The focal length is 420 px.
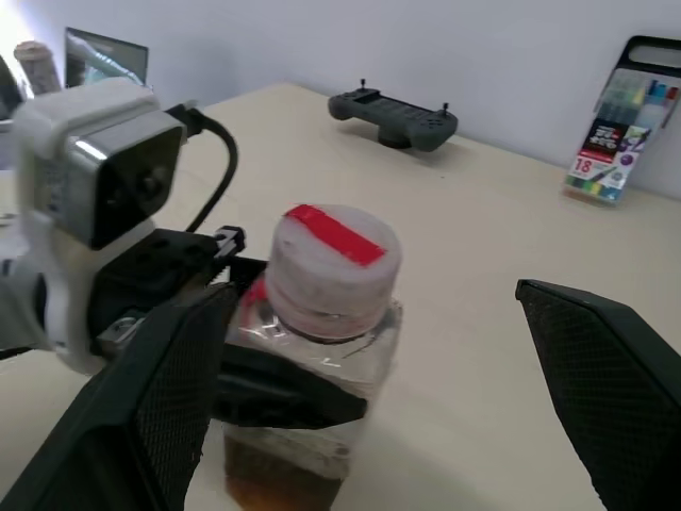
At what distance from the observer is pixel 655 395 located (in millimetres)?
61

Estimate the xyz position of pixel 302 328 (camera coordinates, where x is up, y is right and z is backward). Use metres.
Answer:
(-0.022, -0.010, -0.127)

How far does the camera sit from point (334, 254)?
0.118 meters

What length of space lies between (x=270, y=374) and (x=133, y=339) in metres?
0.060

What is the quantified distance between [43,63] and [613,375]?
1295 millimetres

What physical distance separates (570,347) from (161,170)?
137 millimetres

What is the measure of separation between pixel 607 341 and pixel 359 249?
65 mm

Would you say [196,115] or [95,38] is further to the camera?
[95,38]

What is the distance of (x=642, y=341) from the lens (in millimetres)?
67

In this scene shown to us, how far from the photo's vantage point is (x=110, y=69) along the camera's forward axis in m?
0.959

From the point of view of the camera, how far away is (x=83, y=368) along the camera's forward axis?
0.534 feet

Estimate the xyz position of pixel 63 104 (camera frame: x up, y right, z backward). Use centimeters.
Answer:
(4.6, -8.2, -12.6)

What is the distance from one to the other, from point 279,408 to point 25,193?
0.106 meters

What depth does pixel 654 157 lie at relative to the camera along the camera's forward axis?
0.545m

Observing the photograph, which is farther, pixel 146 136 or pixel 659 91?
pixel 659 91

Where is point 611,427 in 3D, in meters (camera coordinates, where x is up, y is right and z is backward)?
(-0.029, 0.046, -0.069)

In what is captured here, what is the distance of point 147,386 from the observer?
0.061 m

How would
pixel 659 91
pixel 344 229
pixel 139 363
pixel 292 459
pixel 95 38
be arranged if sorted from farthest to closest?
pixel 95 38, pixel 659 91, pixel 292 459, pixel 344 229, pixel 139 363

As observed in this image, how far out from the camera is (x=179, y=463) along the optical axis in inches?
2.71

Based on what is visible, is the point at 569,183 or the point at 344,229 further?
the point at 569,183

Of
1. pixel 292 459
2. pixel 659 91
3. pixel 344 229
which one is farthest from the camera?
pixel 659 91

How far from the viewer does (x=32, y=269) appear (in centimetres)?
15.8

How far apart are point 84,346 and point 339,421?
0.337 feet
